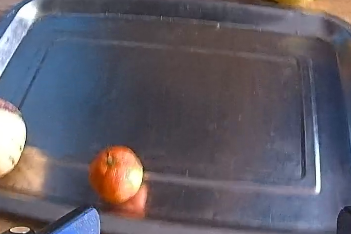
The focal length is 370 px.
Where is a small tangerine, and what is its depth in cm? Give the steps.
Location: (114, 173)
Opposite edges: (99, 152), (134, 196)
Apparent size = √((134 - 99)² + (196 - 152)²) = 56 px
Actual size ≈ 3.1 cm
Depth = focal length × actual size / apparent size = 370 × 3.1 / 56 = 20.5 cm
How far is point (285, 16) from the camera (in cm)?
29.0
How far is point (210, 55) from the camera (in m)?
0.274
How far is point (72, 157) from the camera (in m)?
0.219
